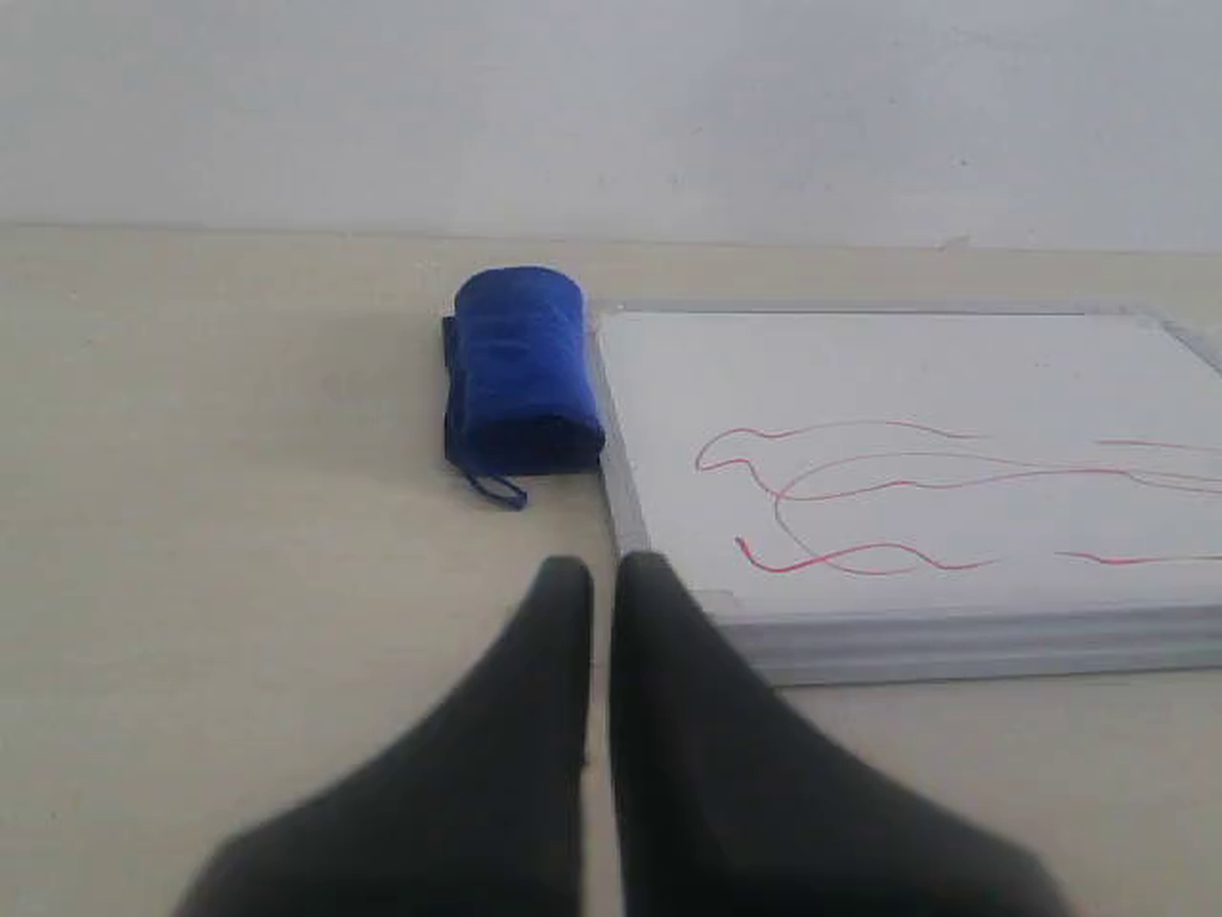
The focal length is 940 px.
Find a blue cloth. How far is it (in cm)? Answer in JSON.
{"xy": [520, 369], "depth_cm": 44.8}
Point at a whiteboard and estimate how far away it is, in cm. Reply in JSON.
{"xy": [917, 383], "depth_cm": 53.9}
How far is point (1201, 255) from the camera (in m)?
0.73
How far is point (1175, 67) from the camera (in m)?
0.64
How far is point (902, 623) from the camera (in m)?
0.38
